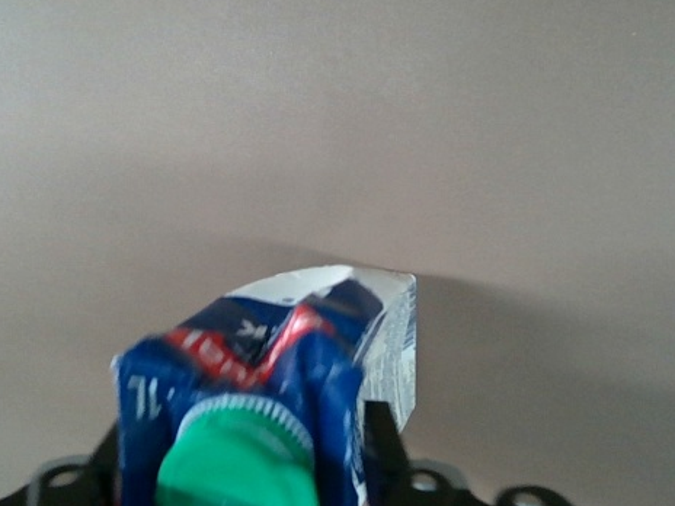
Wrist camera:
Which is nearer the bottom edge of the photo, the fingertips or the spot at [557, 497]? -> the spot at [557, 497]
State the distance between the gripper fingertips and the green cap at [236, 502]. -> 4.0 cm
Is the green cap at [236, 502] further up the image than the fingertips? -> no
